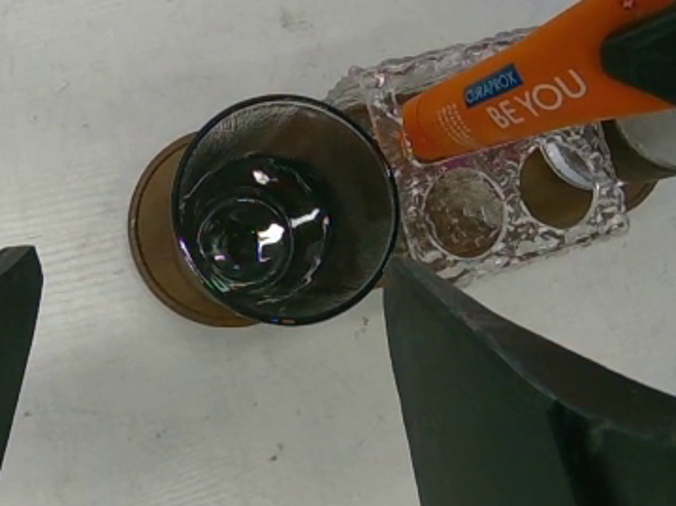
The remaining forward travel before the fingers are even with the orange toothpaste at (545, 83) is 9.0 cm.
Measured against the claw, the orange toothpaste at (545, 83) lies right.
